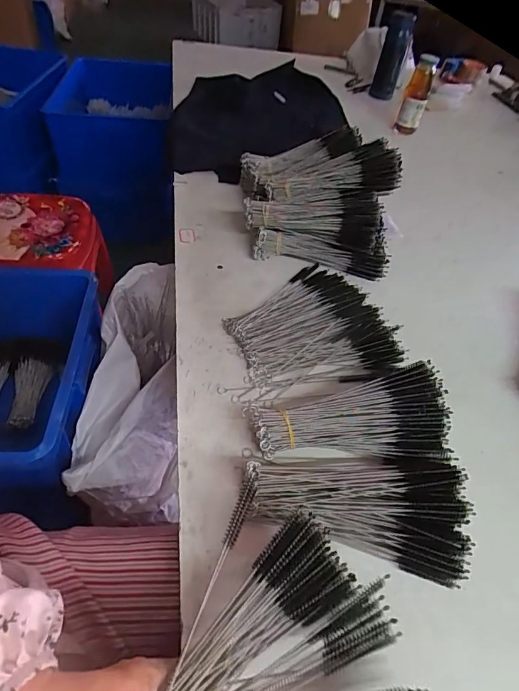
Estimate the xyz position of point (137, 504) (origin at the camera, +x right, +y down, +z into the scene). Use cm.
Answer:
(-20.7, 27.0, 72.6)

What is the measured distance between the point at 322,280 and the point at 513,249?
0.411 meters

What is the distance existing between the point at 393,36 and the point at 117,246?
1.143m

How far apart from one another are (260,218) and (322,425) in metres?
0.344

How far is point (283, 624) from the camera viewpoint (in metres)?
0.296

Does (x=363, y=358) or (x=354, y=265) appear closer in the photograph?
(x=363, y=358)

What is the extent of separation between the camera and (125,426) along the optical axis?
657 mm

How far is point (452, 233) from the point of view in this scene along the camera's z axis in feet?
2.476

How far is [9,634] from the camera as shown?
236mm

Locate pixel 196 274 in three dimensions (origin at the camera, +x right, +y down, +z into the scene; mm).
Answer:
(-92, -103, 618)

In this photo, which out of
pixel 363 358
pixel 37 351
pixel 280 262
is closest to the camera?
pixel 363 358

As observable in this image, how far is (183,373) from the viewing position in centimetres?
50.3

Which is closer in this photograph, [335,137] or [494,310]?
[494,310]

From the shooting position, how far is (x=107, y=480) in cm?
66.8

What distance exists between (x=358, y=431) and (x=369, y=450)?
25 millimetres

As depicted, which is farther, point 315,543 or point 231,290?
point 231,290

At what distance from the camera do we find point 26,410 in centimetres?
86.6

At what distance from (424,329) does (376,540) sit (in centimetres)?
30.4

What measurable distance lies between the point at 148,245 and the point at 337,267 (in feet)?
3.786

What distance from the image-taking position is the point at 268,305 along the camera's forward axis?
1.899 feet

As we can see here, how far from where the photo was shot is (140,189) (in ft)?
4.727

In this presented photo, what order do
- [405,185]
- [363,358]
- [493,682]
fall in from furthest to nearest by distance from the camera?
[405,185] > [363,358] > [493,682]

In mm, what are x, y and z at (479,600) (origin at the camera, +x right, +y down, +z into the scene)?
(189, 218, 366)
